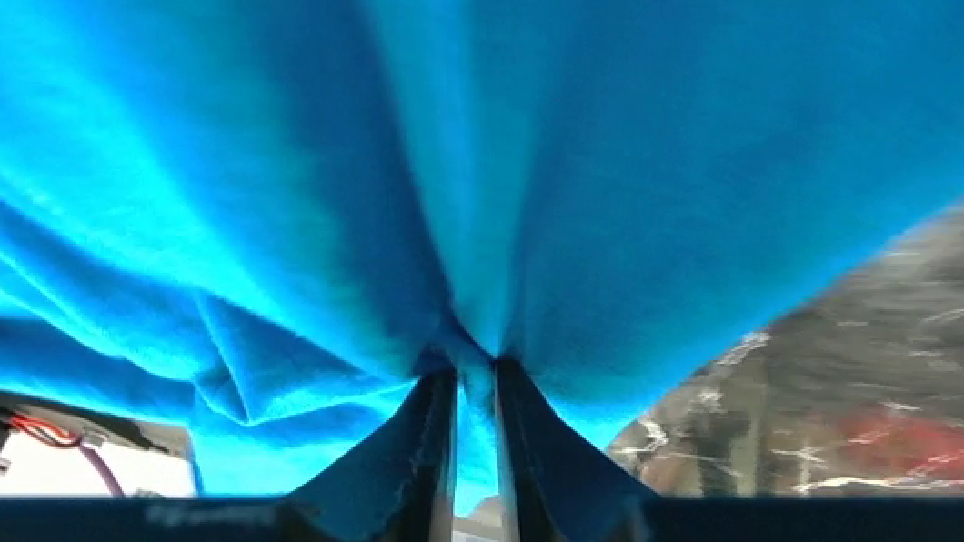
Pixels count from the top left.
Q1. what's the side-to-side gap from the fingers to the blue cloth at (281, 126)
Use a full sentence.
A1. To line the gripper up with the blue cloth, it needs to move 1.0 inches to the left.

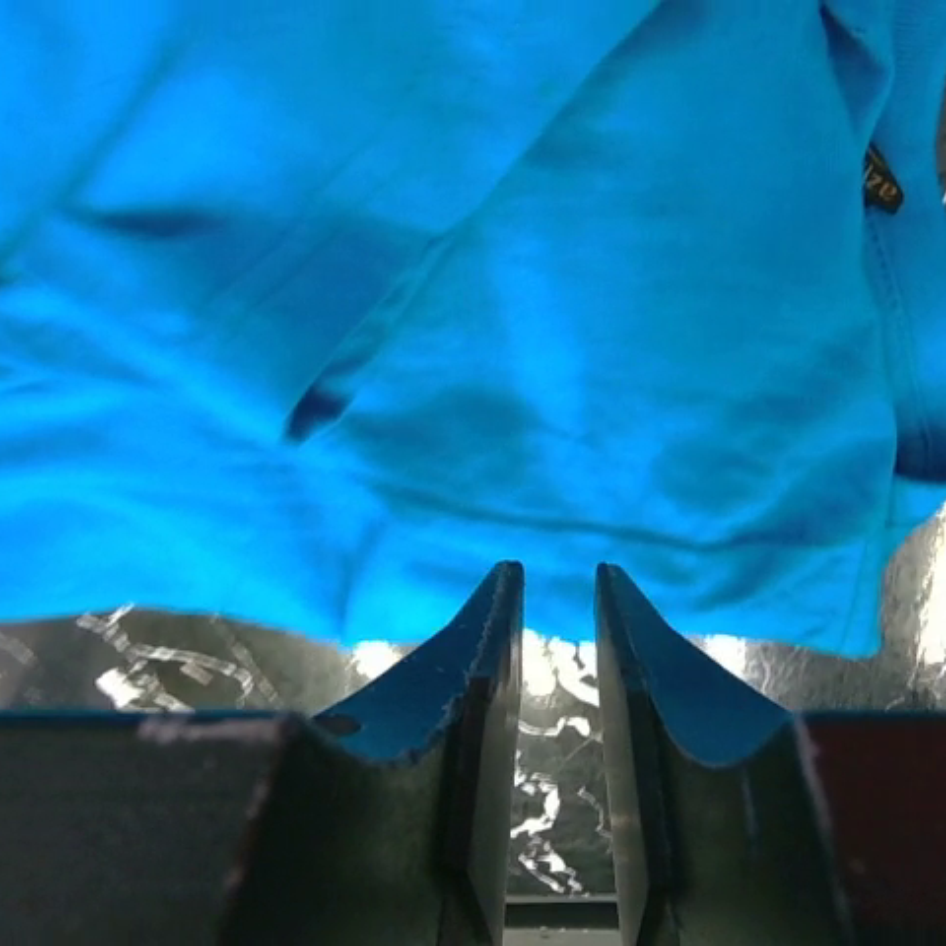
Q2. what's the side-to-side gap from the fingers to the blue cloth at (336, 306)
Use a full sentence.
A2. To line the gripper up with the blue cloth, it needs to move 1.6 inches to the left.

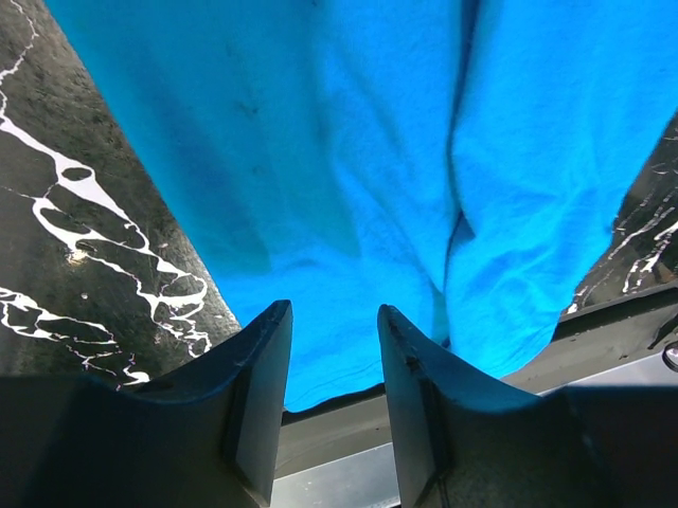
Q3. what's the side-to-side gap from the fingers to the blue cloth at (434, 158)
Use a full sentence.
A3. To line the gripper up with the blue cloth, it needs to move 1.3 inches to the right.

